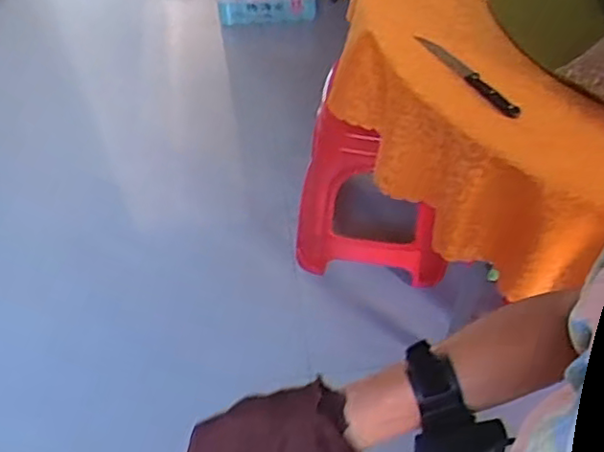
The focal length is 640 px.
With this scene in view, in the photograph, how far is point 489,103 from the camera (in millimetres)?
1006

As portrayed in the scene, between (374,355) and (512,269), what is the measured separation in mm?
629

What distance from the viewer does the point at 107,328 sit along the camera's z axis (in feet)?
7.62

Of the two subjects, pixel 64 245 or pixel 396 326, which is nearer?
pixel 396 326

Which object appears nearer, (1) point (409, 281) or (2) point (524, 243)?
(2) point (524, 243)

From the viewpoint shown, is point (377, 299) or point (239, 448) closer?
point (239, 448)

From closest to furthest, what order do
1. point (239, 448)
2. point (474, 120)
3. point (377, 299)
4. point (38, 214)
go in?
1. point (239, 448)
2. point (474, 120)
3. point (377, 299)
4. point (38, 214)

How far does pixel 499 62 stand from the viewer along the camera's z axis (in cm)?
105.1

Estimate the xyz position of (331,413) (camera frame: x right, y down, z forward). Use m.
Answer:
(0.023, 0.145, 0.498)

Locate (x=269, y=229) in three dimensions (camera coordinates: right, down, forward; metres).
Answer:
(-0.112, 0.012, 2.246)

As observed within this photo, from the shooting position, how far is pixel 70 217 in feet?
7.28

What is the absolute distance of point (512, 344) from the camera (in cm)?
50.9

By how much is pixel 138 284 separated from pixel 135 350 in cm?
25.4

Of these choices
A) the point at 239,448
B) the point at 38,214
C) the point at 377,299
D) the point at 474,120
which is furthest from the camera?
the point at 38,214

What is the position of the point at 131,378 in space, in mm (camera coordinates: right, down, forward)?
(-625, 561, 2366)

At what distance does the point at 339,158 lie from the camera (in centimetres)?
142.6

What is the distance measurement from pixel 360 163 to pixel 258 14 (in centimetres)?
109.0

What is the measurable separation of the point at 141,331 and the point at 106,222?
42.7 cm

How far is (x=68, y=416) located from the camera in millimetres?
2256

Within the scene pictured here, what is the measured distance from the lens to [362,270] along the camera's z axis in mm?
1602

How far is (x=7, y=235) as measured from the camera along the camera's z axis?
216.4cm

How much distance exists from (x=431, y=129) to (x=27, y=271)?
1.67 m

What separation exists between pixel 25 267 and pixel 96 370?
1.454 ft
